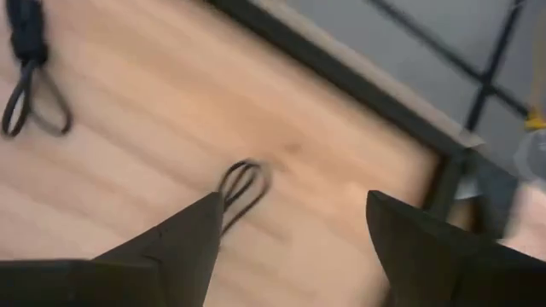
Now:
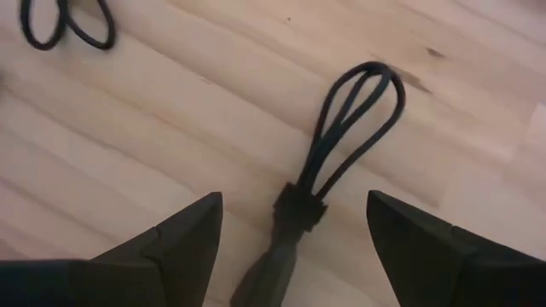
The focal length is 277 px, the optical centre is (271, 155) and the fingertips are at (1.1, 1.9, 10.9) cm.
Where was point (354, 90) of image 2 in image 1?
[238, 177]
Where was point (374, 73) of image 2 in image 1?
[249, 167]
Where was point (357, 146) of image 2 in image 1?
[240, 209]
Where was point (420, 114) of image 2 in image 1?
[281, 189]
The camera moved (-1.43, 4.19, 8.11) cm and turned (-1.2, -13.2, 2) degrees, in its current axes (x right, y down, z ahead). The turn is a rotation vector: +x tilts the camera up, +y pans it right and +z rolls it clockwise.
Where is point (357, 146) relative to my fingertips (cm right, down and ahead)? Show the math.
In image 1: (240, 209)
Lens distortion: small
With the camera's turn undone = (240, 209) rotated by (1.2, 13.2, -2) degrees = (306, 203)
Shift in y = 203 - 146 = 57 px
Pixels from centre = 203 - 155 = 48 px
Depth = (focal length * move down - pixels from centre * move ahead) / shift = (277 * 4.19 - 48 * 8.11) / 57 = (1160.63 - 389.28) / 57 = 771.35 / 57 = 13.5 cm
Right of the camera = (x - centre x) * depth / focal length = (357 - 271) * 13.5 / 277 = 4.2 cm
Down from the camera = (y - centre y) * depth / focal length = (146 - 155) * 13.5 / 277 = -0.4 cm
From the fingertips = (right, down, depth) - fingertips = (4.2, -0.4, 13.5) - (1.1, 1.9, 10.9) = (3.1, -2.3, 2.6) cm
Between the fingers? no
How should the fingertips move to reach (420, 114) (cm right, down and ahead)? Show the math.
In image 1: (281, 189)
Lens distortion: small
With the camera's turn undone = (281, 189) rotated by (1.2, 13.2, -2) degrees = (348, 183)
Shift in x = 348 - 420 = -72 px
Pixels from centre = 348 - 271 = 77 px
Depth = (focal length * move right - pixels from centre * move ahead) / shift = (277 * (-1.43) - 77 * 8.11) / (-72) = (-396.11 - 624.47) / (-72) = -1020.58 / (-72) = 14.2 cm
Right of the camera = (x - centre x) * depth / focal length = (420 - 271) * 14.2 / 277 = 7.6 cm
Down from the camera = (y - centre y) * depth / focal length = (114 - 155) * 14.2 / 277 = -2.1 cm
From the fingertips = (right, down, depth) - fingertips = (7.6, -2.1, 14.2) - (1.1, 1.9, 10.9) = (6.5, -4.0, 3.3) cm
Between the fingers? no
